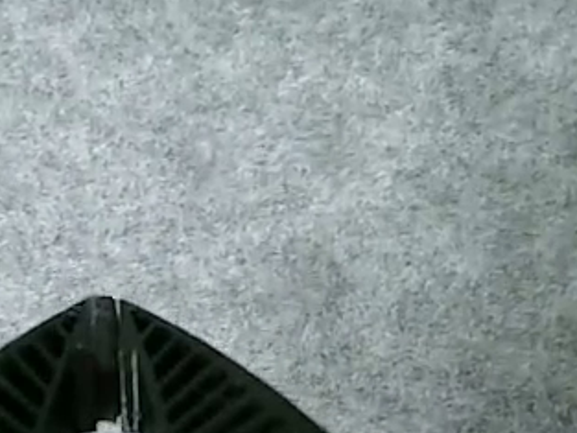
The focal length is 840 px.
Prompt: Is point (x=367, y=315) nearer the camera than point (x=142, y=94) is? Write 1 for yes and 0 for no.
Response: 0

Prompt: What's the z-distance of point (x=542, y=395) from the camera?
Response: 9.9 inches

Prompt: How far away from the viewer does point (x=364, y=402) sit?
Response: 9.6 inches

Prompt: Camera-to-point (x=465, y=249) range?
Response: 9.0 inches

Prompt: Where along the depth axis is point (x=37, y=201), counting from the camera?
Response: 8.1 inches

Prompt: I want to know how far point (x=231, y=142) is from the camera.
Response: 8.1 inches

Prompt: Can you estimate how far point (x=142, y=94) is from point (x=364, y=402)?
Response: 4.3 inches

